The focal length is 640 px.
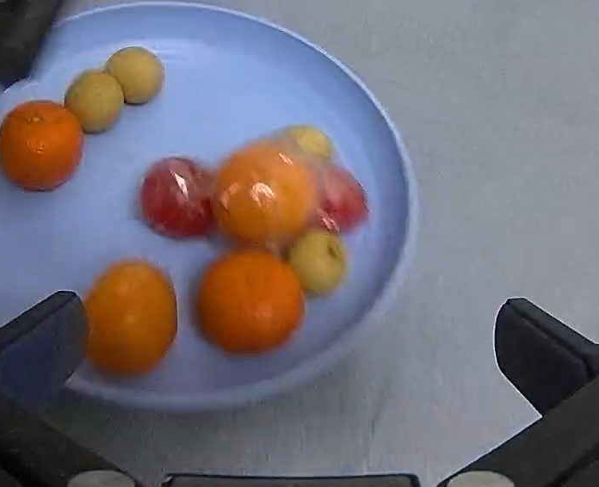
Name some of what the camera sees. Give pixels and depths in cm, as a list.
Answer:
- light blue plate (215, 27): 30.2 cm

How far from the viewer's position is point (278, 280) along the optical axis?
22.3cm

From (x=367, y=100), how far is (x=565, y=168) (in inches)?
4.60

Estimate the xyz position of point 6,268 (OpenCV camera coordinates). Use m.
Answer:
(-0.112, 0.012, 0.231)

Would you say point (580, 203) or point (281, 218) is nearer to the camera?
point (281, 218)

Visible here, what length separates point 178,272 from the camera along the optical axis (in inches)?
9.59

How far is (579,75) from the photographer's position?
1.178 ft

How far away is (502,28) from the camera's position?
0.370 metres

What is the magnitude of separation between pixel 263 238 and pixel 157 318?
0.048m

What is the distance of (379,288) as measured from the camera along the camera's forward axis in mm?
235

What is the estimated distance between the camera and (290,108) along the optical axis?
293 mm

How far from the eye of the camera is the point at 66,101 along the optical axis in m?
0.265

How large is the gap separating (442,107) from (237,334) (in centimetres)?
17.3

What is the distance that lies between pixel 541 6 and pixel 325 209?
0.258 metres

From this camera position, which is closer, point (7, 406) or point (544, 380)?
point (7, 406)

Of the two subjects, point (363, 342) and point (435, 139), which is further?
point (435, 139)

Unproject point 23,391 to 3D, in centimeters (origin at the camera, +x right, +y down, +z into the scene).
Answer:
(-4.7, 2.7, 10.2)

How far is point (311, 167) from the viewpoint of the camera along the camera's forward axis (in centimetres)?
24.0
